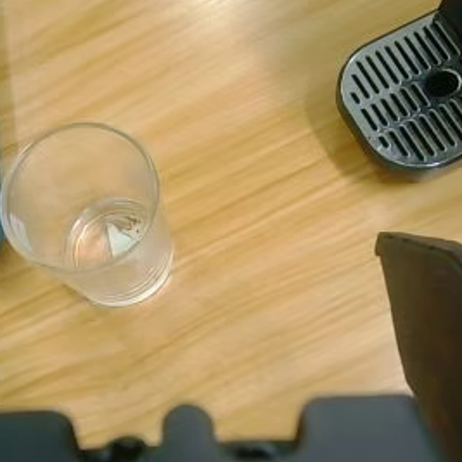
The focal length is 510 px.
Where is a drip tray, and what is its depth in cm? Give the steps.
Position in the image: (421, 106)
Opposite edges: (378, 38), (459, 159)
Size in pixels = √((459 − 378)² + (159 − 38)²) = 146 px
Physical size ≈ 8.3 cm
Distance from the camera = focal length × physical size ÷ size in pixels = 510 × 8.3 ÷ 146 = 29.0 cm
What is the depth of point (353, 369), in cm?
27.5
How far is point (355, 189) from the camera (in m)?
0.30
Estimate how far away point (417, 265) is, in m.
0.10
